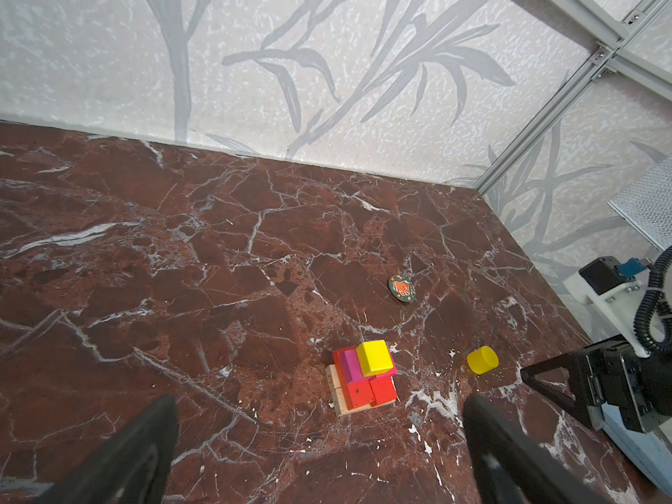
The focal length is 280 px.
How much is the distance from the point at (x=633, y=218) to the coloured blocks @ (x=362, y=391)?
58.6 centimetres.
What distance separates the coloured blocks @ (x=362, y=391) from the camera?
31.7 centimetres.
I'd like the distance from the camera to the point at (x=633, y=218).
53.3 centimetres.
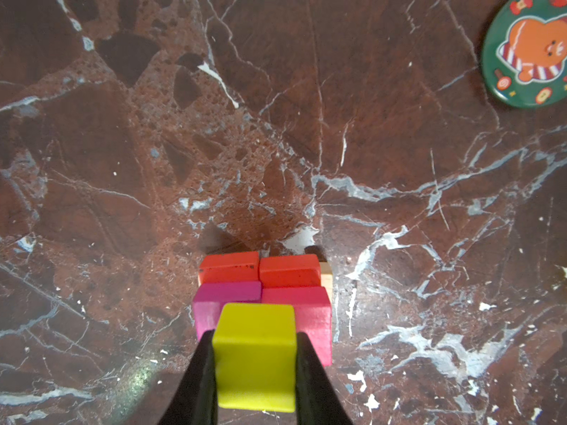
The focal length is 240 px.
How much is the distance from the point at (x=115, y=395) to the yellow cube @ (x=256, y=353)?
16.7 centimetres.
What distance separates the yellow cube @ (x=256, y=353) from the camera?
8.1 centimetres.
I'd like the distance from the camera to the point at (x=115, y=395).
16.8 centimetres.
